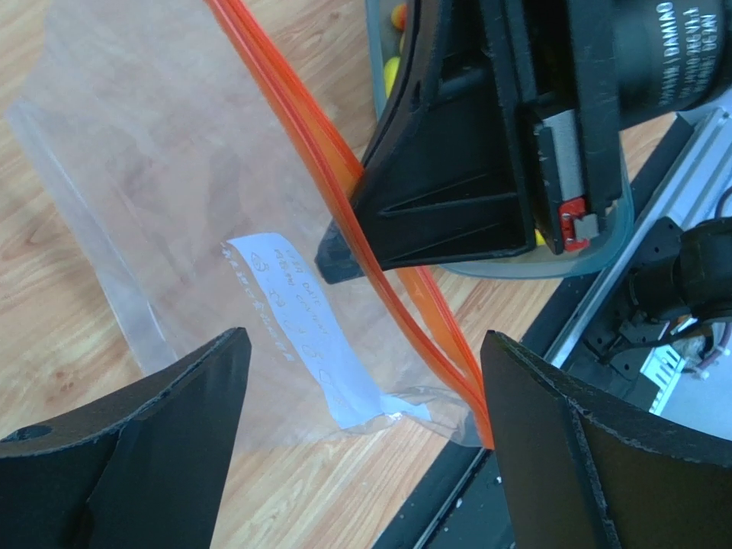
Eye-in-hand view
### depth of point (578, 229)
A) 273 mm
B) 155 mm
B

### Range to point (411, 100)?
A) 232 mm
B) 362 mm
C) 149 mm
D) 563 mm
C

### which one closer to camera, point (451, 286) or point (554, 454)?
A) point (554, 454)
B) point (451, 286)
A

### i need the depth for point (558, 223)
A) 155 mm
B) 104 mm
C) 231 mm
A

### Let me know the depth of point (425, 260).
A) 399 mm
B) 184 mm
B

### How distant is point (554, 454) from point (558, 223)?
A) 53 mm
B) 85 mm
B

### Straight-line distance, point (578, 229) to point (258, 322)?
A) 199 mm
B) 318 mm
B

